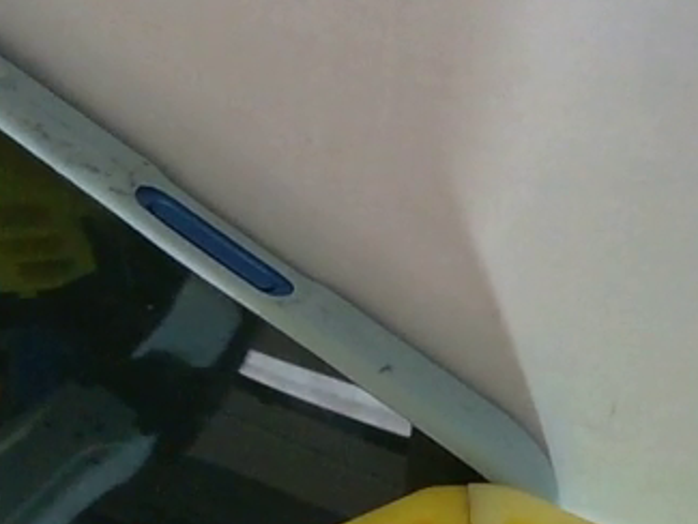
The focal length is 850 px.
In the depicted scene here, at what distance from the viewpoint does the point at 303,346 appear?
0.099 meters

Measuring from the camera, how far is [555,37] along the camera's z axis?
0.267ft

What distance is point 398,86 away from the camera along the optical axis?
0.090 meters

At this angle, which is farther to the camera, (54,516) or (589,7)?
(54,516)

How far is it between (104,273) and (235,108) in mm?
27

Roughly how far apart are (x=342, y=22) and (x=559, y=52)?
2.4cm

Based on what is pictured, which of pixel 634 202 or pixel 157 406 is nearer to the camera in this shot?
pixel 634 202

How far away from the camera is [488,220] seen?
0.090 metres

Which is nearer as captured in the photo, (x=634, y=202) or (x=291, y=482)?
(x=634, y=202)

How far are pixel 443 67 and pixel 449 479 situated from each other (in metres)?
0.046

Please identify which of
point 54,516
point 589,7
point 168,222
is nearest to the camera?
point 589,7

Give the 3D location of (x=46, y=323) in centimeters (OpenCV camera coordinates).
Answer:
(-3.9, 0.8, 11.6)

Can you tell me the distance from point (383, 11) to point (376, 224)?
0.023 m

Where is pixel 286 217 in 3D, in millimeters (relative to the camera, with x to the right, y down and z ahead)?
(-7, -5, 101)

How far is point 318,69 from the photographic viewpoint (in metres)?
0.093

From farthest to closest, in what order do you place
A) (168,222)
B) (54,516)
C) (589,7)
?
(54,516)
(168,222)
(589,7)

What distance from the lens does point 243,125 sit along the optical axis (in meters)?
0.100

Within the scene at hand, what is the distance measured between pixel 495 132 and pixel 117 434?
0.066 meters

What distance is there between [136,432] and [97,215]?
0.030 m

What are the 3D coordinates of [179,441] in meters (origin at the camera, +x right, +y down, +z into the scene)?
(-0.021, 0.023, 0.113)

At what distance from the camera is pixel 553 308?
90mm

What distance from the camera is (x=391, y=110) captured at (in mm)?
91

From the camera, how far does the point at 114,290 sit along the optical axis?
109 mm
